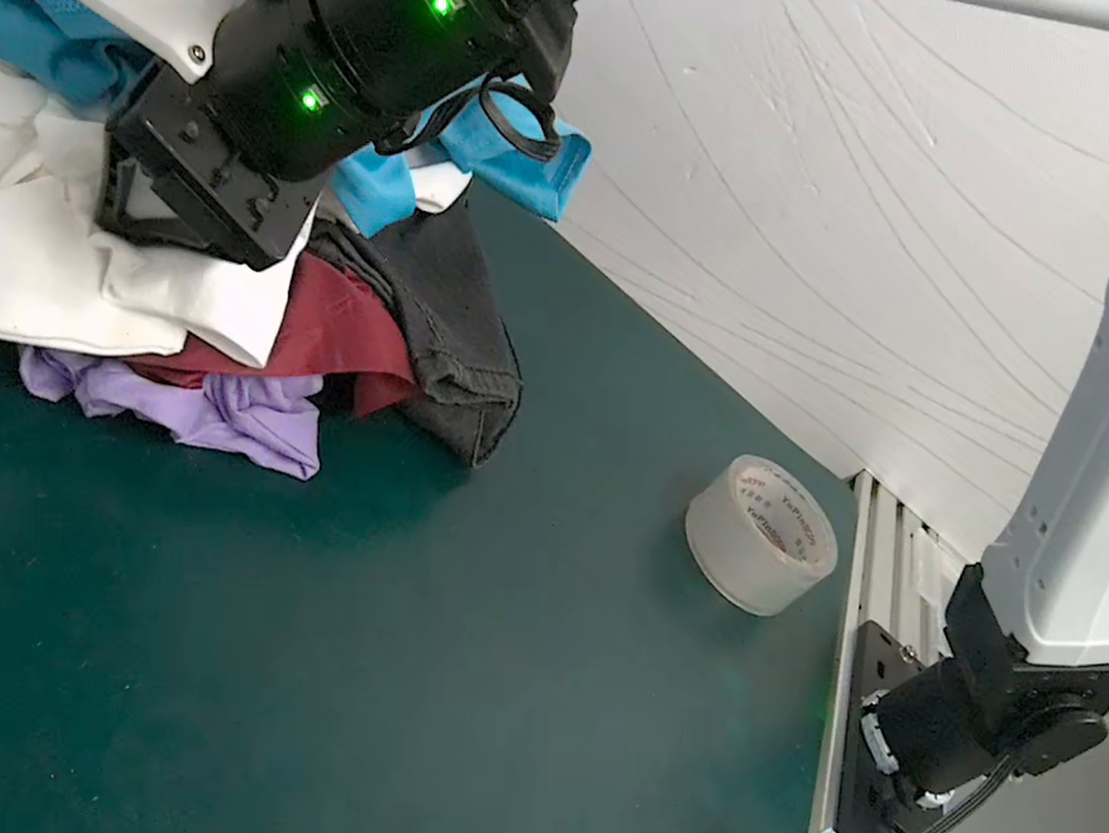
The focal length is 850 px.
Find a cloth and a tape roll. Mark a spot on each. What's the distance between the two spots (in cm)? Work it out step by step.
Cloth: pixel (249, 416), depth: about 39.9 cm
Tape roll: pixel (738, 521), depth: about 57.2 cm
Offset across the image: about 28.4 cm
Depth offset = 57.2 - 39.9 = 17.3 cm
Straight-line distance = sqrt(offset across the image^2 + depth offset^2) = sqrt(28.4^2 + 17.3^2) = 33.3 cm
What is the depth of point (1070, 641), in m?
0.434
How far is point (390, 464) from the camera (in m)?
0.473
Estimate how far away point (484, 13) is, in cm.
22.8
